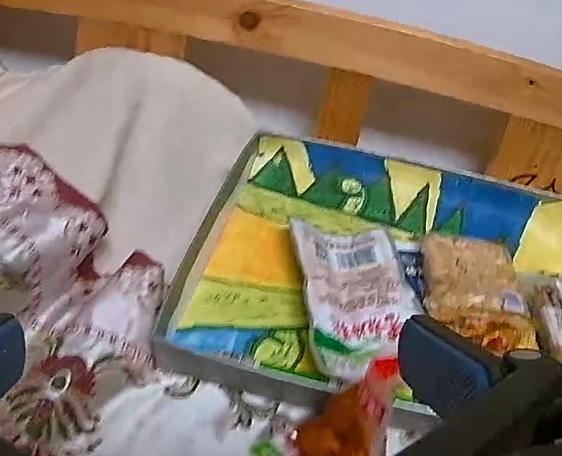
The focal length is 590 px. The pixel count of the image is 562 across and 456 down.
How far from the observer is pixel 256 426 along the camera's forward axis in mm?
344

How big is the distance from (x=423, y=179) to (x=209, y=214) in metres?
0.203

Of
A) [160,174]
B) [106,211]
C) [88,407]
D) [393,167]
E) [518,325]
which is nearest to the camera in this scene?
[88,407]

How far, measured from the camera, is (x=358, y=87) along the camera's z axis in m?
0.558

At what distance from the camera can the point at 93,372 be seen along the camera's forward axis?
330 millimetres

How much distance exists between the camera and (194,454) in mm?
315

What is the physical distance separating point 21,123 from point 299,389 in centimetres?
31.3

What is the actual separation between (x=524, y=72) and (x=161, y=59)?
1.162ft

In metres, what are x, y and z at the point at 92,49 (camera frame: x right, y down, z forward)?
(-0.194, -0.185, 0.566)

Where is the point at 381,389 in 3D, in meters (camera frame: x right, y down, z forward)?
(0.050, 0.078, 0.275)

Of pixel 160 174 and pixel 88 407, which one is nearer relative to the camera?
pixel 88 407

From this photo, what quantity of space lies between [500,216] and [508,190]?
2.6cm

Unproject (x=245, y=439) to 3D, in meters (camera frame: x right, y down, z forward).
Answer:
(-0.018, 0.125, 0.332)

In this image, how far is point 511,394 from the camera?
0.290 ft

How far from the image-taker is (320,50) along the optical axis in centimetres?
54.3

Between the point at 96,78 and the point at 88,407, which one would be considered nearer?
the point at 88,407

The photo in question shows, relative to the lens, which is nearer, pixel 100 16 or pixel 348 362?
pixel 348 362

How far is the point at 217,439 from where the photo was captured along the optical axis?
329mm

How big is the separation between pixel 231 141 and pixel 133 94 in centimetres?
9.8

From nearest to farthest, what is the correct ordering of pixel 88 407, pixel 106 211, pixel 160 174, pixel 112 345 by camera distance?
pixel 88 407, pixel 112 345, pixel 106 211, pixel 160 174

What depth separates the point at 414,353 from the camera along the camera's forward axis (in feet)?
0.432

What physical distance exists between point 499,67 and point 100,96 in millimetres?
377

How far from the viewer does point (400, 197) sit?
1.709 ft
